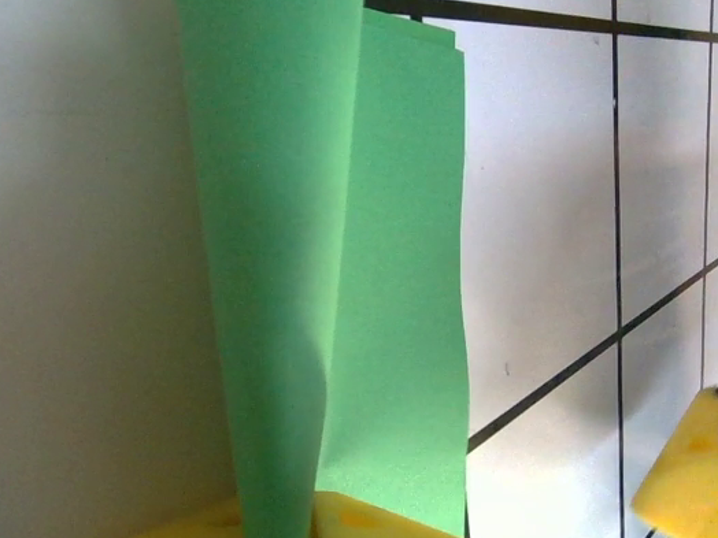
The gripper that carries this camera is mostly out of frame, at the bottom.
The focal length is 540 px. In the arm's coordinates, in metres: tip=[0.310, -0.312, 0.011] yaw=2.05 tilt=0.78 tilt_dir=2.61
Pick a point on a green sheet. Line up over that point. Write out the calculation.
Green sheet: at (273, 56)
Spot straight below the gripper: (274, 509)
Gap right in the image ≈ -0.008 m
Gap up in the image ≈ 0.074 m
Image right, in the arm's axes = (cos(yaw), sin(yaw)) = (cos(2.05), sin(2.05)) = (-0.461, 0.887)
Image up, in the arm's axes = (-sin(yaw), cos(yaw)) = (-0.887, -0.461)
Move = gap right × image right + gap up × image up = -0.008 × (-0.461, 0.887) + 0.074 × (-0.887, -0.461) = (-0.062, -0.041) m
Goal = tip + move = (0.310, -0.312) + (-0.062, -0.041) = (0.248, -0.353) m
Distance to move = √((-0.062)² + (-0.041)²) = 0.074 m
Already lined up (within 0.02 m)? 0.074 ≥ 0.02, so no
